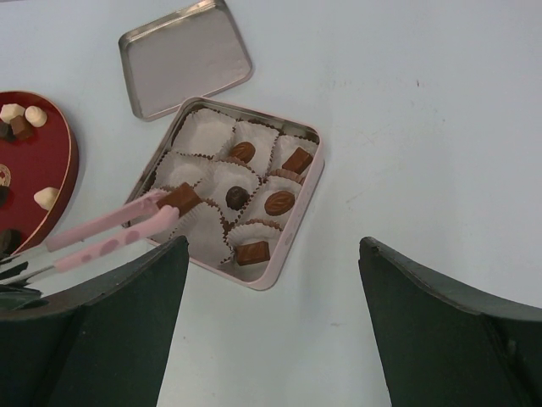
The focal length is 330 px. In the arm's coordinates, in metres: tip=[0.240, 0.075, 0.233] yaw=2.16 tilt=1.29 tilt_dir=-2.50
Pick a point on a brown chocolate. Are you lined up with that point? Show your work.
Brown chocolate: pixel (180, 197)
Going straight down, the gripper lands at: (312, 301)
Gap right in the picture ≈ -0.106 m
Gap up in the picture ≈ 0.079 m
Picture right, in the arm's axes = (cos(yaw), sin(yaw)) = (cos(2.16), sin(2.16)) = (-0.556, 0.831)
Picture up, in the arm's axes = (-sin(yaw), cos(yaw)) = (-0.831, -0.556)
Move = gap right × picture right + gap up × picture up = -0.106 × (-0.556, 0.831) + 0.079 × (-0.831, -0.556) = (-0.007, -0.132) m
Target = tip + move = (0.240, 0.075) + (-0.007, -0.132) = (0.233, -0.057) m
Distance to move = √((-0.007)² + (-0.132)²) = 0.132 m
Lined up (within 0.02 m)? 0.132 ≥ 0.02, so no
